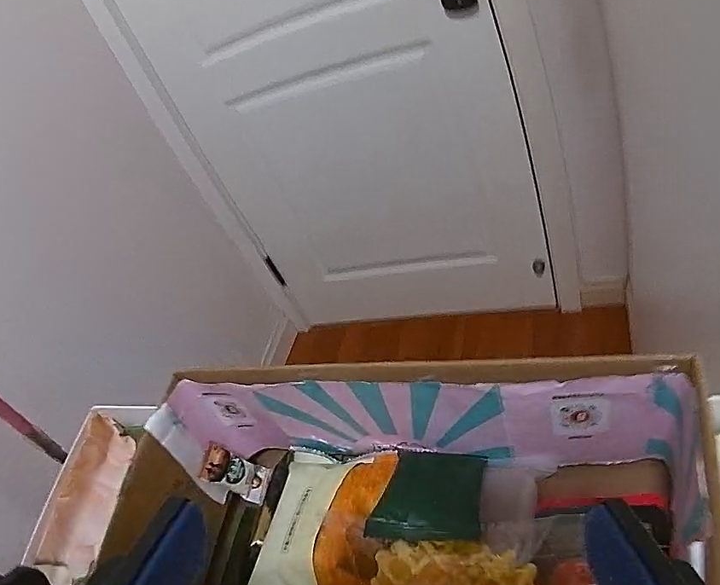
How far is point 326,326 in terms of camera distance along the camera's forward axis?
1.628 m

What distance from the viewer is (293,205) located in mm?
1302

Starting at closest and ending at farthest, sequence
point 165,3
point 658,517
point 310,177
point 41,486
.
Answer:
point 658,517 → point 41,486 → point 165,3 → point 310,177

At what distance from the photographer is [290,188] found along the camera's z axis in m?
1.263

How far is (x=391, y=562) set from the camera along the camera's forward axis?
21.5 centimetres

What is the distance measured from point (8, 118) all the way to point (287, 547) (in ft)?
3.200

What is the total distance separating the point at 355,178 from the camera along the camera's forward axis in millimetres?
1200

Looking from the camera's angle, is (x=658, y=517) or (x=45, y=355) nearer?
(x=658, y=517)

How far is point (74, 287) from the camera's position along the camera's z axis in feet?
3.117

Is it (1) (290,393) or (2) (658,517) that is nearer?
(2) (658,517)

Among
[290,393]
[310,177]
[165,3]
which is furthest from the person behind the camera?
[310,177]

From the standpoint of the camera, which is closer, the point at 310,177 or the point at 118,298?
the point at 118,298

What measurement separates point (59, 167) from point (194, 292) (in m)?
0.482

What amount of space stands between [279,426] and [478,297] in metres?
1.118

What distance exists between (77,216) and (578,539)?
3.463 feet

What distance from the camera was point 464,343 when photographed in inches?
53.89

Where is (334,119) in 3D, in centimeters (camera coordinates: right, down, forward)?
(-5.7, -37.7, 109.8)

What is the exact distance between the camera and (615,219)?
109.9 cm

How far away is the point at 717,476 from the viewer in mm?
160

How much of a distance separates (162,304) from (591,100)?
40.47 inches

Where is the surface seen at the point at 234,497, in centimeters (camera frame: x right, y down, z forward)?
(-9.4, 14.7, 35.5)

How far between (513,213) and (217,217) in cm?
75.2

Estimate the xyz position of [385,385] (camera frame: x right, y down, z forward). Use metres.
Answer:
(0.013, 0.049, 0.271)
